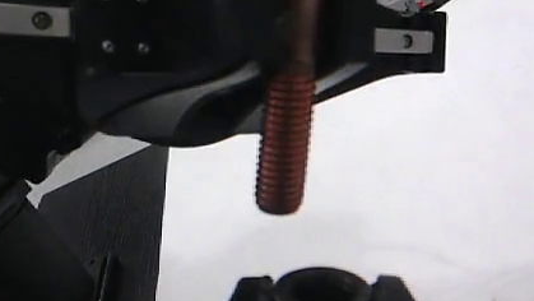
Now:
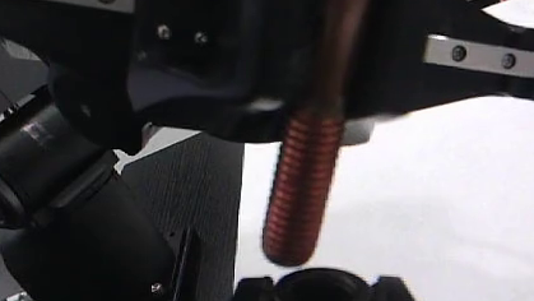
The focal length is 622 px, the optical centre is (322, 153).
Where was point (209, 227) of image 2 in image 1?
[131, 253]
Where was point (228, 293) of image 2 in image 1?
out of view
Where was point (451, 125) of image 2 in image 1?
[365, 141]
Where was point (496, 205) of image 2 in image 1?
[406, 215]
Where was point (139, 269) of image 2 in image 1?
[56, 299]
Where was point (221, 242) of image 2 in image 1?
[143, 267]
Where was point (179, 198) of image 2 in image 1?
[99, 225]
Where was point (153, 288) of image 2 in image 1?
out of view
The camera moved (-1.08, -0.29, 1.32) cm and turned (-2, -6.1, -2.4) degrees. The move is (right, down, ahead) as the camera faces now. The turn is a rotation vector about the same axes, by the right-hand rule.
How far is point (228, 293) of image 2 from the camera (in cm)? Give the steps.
Same point in image 1: out of view, so can't triangulate
Depth by eye ~ 42.0 cm
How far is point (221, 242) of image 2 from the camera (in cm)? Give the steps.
Same point in image 1: (143, 267)
Lens distortion: small
Corrected for the turn = (143, 267) rotated by (2, 6.1, 2.4) degrees = (210, 236)
Disparity in x = 210 - 221 = -11 px
Pixels from centre = 210 - 322 = -112 px
Depth = (focal length * move right - pixels from centre * move ahead) / disparity = (622 * (-1.08) - (-112) * 1.32) / (-11) = (-671.76 - (-147.84)) / (-11) = -523.92 / (-11) = 47.6 cm
